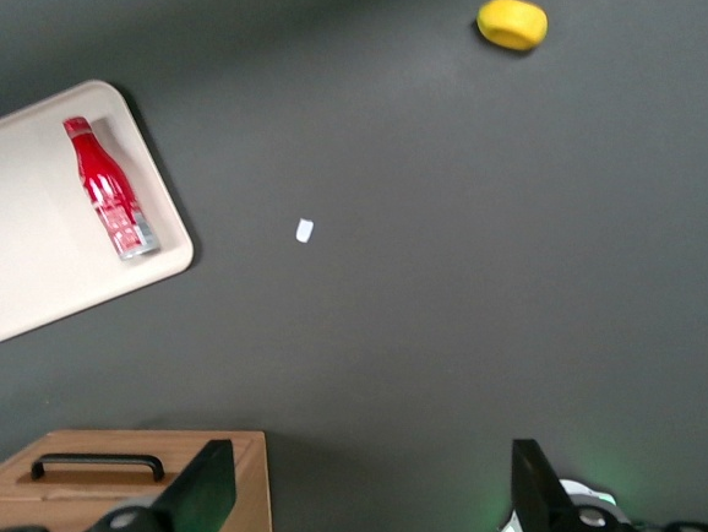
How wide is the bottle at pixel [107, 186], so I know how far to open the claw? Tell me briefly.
The bottle at pixel [107, 186] measures 0.050 m across.
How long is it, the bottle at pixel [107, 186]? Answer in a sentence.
The overall length of the bottle at pixel [107, 186] works out to 0.191 m.
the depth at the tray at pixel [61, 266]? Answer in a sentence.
In camera coordinates, the tray at pixel [61, 266] has a depth of 0.673 m.
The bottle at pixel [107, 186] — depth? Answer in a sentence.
From the look of it, the bottle at pixel [107, 186] is 0.613 m from the camera.
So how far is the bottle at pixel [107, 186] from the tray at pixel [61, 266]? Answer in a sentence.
The segment joining the bottle at pixel [107, 186] and the tray at pixel [61, 266] has a length of 0.157 m.
